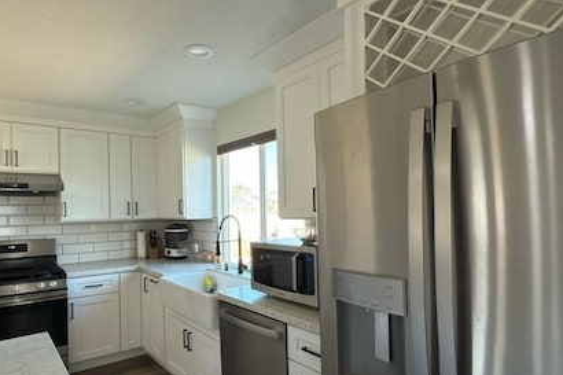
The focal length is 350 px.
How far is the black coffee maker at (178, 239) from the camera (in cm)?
377.1
